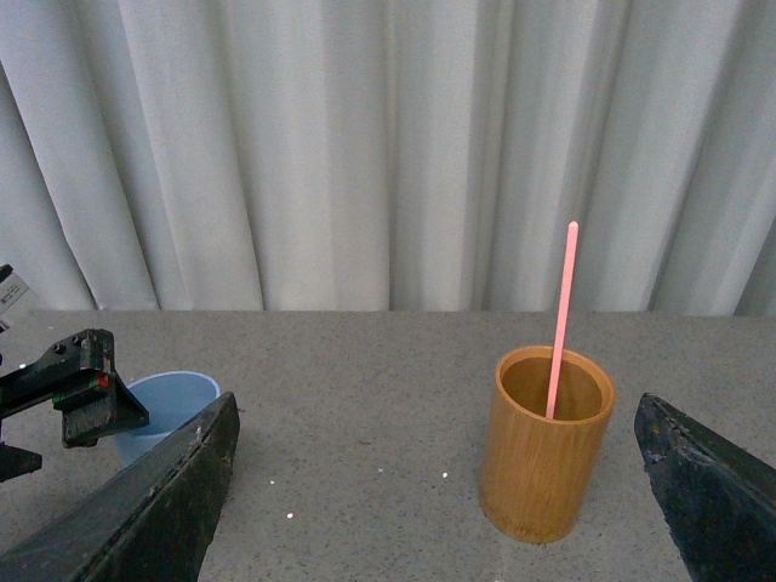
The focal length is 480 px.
Centering the claw on the bamboo holder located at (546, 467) means moving it 0.098 m to the right and 0.192 m down.
Straight-line range from the fingertips to the single pink chopstick: 0.282 m.
The lateral correction needed for the blue cup is to the left.
Counting only the direction the gripper points, the bamboo holder is ahead of the jaw tips by 0.147 m.
